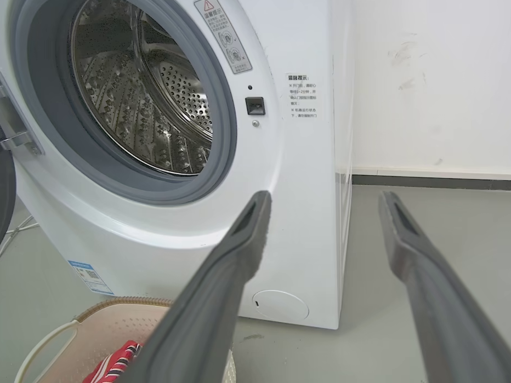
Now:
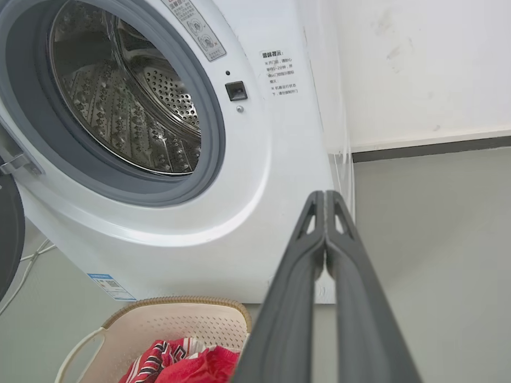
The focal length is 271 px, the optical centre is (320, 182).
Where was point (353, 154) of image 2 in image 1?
[353, 176]
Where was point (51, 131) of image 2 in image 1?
[59, 114]
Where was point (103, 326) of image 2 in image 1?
[77, 319]
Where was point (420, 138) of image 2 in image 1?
[421, 170]
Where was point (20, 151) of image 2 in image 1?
[24, 129]
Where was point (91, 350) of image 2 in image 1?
[58, 340]
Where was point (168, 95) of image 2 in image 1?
[180, 92]
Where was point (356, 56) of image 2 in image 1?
[369, 81]
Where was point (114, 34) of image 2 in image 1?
[137, 26]
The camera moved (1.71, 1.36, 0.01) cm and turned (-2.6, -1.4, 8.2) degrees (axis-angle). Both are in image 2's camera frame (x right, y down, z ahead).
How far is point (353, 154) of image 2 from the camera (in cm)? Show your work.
Match in image 1: (353, 176)
Lens distortion: small
Corrected for the turn = (353, 176) rotated by (2.6, 1.4, -8.2) degrees = (358, 159)
Parallax in x = 358 - 353 = 5 px, too small to triangulate
Depth ≈ 103.9 cm
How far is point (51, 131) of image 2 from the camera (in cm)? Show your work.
Match in image 1: (59, 114)
Lens distortion: too large to triangulate
Depth ≈ 42.4 cm
